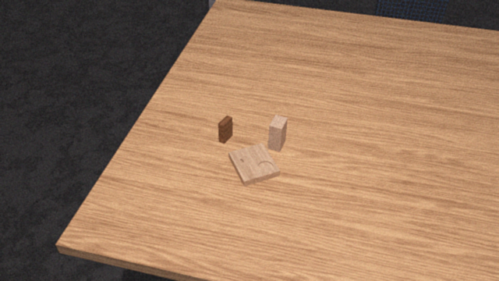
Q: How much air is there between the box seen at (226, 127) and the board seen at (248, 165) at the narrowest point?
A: 4.1 cm.
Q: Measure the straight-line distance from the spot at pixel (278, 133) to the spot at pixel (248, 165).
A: 9.0 cm.
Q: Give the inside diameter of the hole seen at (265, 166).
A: 3.1 cm.
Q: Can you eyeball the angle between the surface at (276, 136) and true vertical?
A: 0°.
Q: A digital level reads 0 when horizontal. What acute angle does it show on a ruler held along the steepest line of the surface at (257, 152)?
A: 0°.
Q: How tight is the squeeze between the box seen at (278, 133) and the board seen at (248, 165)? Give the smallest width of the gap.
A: 0.9 cm.
